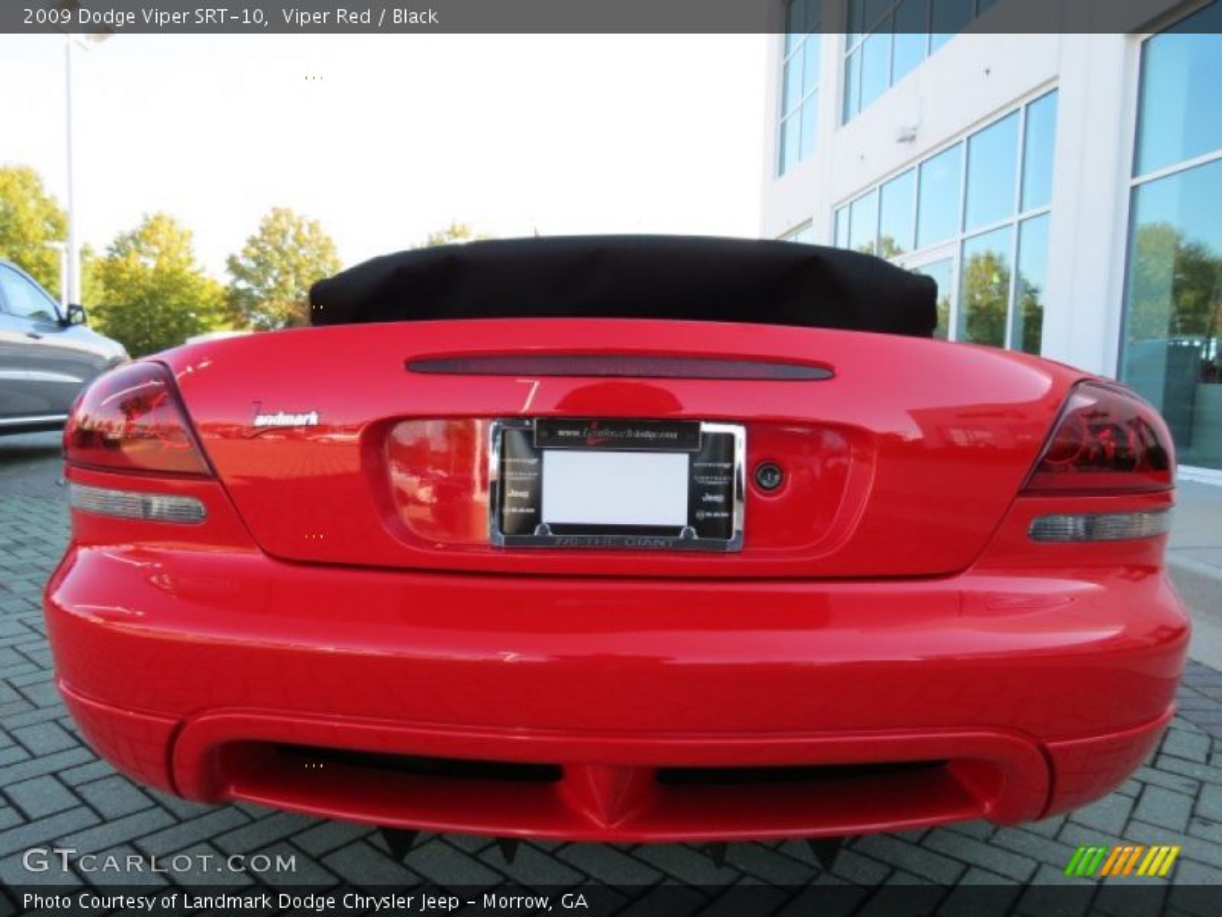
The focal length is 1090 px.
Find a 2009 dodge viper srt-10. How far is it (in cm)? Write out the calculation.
Location: (619, 550)
Opposite edges: (69, 550), (1161, 566)
Span in the image = sqrt((1161 - 69)^2 + (566 - 550)^2) = 1092 px
True span ≈ 157.9 cm
Distance from the camera = focal length * true span / span in the image = 1090 * 157.9 / 1092 = 157.6 cm
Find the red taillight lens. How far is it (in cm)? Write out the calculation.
Location: (133, 424)
Opposite edges: (72, 411), (194, 437)
Span in the image = sqrt((194 - 72)^2 + (437 - 411)^2) = 125 px
True span ≈ 19.2 cm
Distance from the camera = focal length * true span / span in the image = 1090 * 19.2 / 125 = 167.4 cm
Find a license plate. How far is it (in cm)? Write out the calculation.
Location: (617, 485)
Opposite edges: (492, 482), (743, 485)
Span in the image = sqrt((743 - 492)^2 + (485 - 482)^2) = 251 px
True span ≈ 36.0 cm
Distance from the camera = focal length * true span / span in the image = 1090 * 36.0 / 251 = 156.3 cm
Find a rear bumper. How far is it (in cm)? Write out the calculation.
Location: (619, 693)
Opposite edges: (61, 677), (1169, 708)
Span in the image = sqrt((1169 - 61)^2 + (708 - 677)^2) = 1108 px
True span ≈ 155.0 cm
Distance from the camera = focal length * true span / span in the image = 1090 * 155.0 / 1108 = 152.5 cm
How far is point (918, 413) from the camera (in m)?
1.585
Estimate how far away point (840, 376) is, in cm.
159.3
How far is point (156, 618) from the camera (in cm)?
155.4
